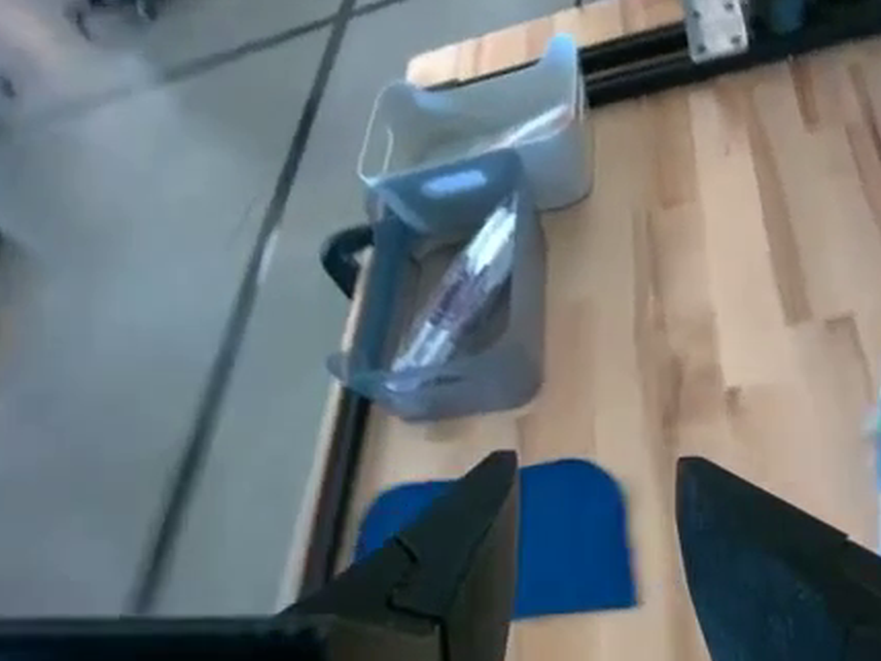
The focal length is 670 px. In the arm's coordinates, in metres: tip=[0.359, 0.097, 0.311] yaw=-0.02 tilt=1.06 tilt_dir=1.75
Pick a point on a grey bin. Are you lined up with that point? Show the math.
Grey bin: pixel (460, 297)
Spot straight below the gripper: below the picture
Gap right in the picture: about -0.160 m
Gap up in the picture: about 0.315 m
Picture right, in the arm's axes = (cos(yaw), sin(yaw)) = (cos(-0.02), sin(-0.02)) = (1.000, -0.020)
Picture up, in the arm's axes = (-sin(yaw), cos(yaw)) = (0.020, 1.000)
Move = gap right * picture right + gap up * picture up = -0.160 * (1.000, -0.020) + 0.315 * (0.020, 1.000) = (-0.154, 0.318) m
Target = tip + move = (0.359, 0.097) + (-0.154, 0.318) = (0.205, 0.415) m
Distance to move = sqrt((-0.154)^2 + 0.318^2) = 0.353 m
Lined up (within 0.02 m)? 0.353 >= 0.02, so no
